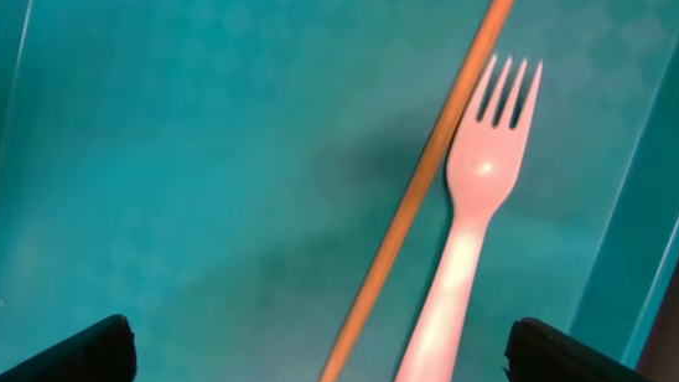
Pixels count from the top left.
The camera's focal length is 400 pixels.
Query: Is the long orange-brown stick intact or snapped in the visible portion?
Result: The visible portion of the stick is intact.
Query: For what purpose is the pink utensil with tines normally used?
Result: Eating food
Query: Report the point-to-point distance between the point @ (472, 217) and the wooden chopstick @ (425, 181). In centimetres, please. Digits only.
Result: 2.2
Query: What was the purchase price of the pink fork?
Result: Cannot be determined from the photo
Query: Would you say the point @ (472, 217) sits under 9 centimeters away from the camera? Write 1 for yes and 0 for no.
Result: 0
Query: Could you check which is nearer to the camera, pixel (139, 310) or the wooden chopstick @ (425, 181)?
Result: wooden chopstick @ (425, 181)
